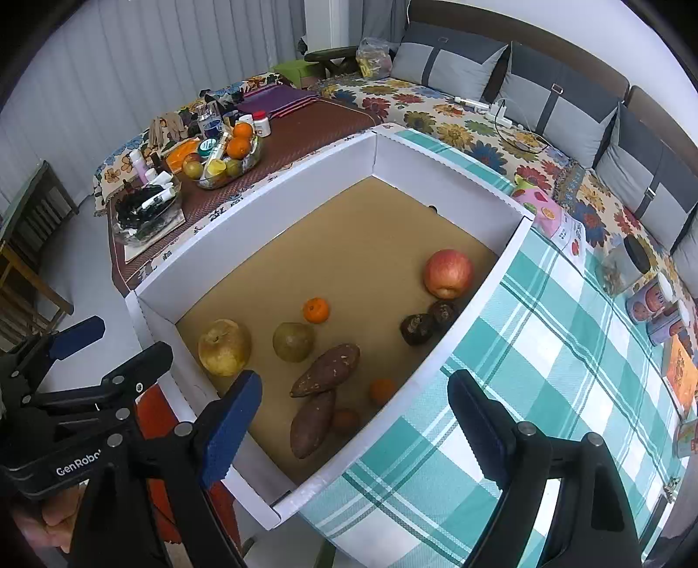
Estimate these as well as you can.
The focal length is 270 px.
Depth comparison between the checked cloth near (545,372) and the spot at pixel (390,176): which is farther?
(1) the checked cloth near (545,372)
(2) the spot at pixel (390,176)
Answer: (2)
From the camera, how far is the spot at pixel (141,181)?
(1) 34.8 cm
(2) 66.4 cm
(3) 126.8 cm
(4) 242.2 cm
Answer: (2)
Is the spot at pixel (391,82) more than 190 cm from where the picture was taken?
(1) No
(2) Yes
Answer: (1)
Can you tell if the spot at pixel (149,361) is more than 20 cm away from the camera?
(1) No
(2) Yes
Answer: (1)
